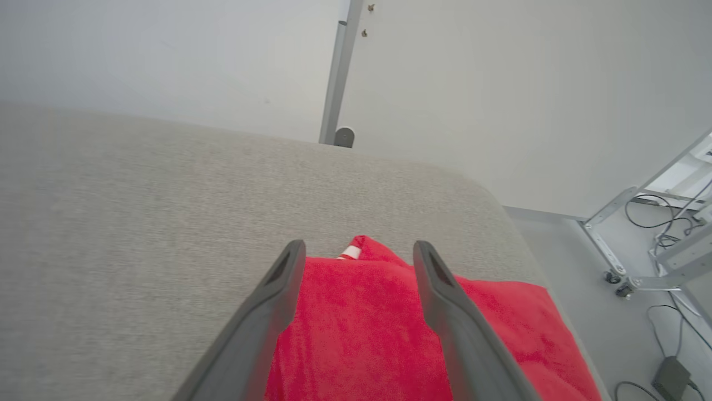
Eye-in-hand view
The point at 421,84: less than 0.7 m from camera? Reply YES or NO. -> YES
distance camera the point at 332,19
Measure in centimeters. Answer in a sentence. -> The distance from the camera to the point at 332,19 is 40.9 cm.
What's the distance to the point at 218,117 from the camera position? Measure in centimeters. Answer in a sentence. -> The point at 218,117 is at a depth of 49.2 cm.
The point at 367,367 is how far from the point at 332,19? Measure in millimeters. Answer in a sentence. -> The vector from the point at 332,19 to the point at 367,367 has a length of 467 mm.
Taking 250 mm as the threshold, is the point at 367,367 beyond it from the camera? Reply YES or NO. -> NO
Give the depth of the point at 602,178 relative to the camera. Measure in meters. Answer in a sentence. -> From where the picture was taken, the point at 602,178 is about 0.738 m away.
